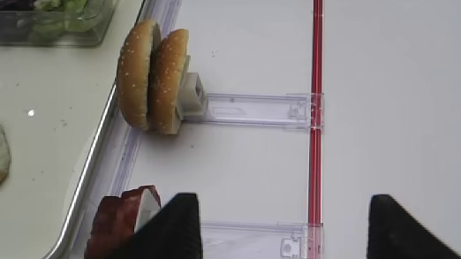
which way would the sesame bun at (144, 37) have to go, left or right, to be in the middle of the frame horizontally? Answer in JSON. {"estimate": "right"}
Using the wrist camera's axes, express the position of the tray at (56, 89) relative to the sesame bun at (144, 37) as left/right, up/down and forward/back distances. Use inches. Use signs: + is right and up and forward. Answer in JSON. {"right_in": -4.5, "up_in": -1.4, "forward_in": 3.5}
